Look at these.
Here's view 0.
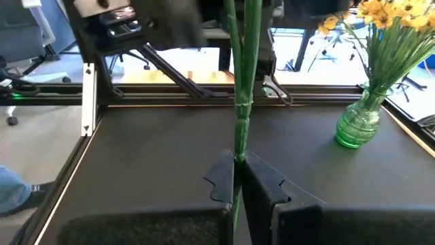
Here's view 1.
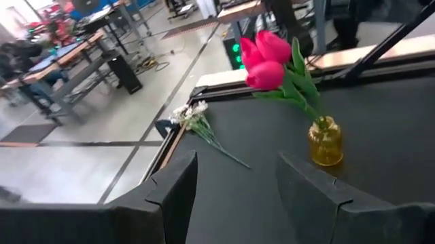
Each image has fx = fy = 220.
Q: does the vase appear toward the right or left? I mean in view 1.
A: right
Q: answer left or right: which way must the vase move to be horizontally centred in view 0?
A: left
